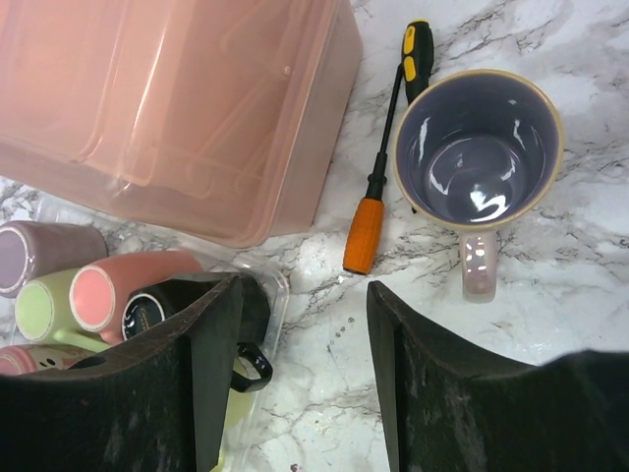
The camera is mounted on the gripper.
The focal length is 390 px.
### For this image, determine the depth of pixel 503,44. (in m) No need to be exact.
About 0.31 m.

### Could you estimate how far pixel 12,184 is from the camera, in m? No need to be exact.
About 0.55 m.

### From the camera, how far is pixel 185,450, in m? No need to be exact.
About 0.09 m.

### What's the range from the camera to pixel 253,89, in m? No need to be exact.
About 0.23 m.

